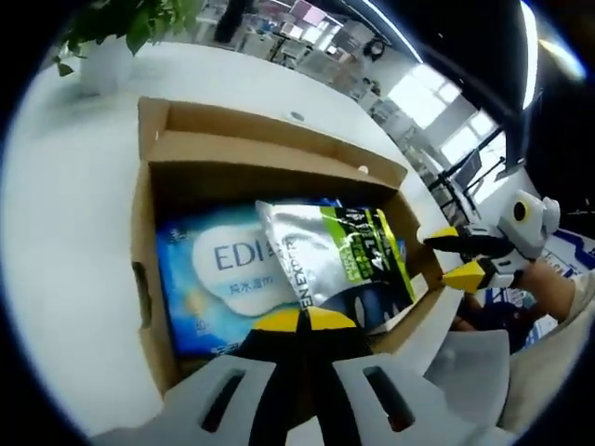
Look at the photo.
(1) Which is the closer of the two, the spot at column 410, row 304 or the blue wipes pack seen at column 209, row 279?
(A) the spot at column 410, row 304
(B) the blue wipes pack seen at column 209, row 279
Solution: B
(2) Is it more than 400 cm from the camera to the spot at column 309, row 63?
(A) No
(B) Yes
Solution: A
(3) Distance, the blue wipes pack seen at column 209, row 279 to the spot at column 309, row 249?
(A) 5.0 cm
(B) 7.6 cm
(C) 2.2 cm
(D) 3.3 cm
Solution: B
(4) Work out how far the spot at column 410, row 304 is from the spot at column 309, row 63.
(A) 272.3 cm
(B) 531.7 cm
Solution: A
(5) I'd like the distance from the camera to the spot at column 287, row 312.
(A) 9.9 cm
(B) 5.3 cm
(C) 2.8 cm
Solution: A
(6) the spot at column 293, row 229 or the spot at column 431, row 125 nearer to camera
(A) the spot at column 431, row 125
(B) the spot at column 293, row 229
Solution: B
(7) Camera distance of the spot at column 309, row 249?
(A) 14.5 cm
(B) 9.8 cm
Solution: A
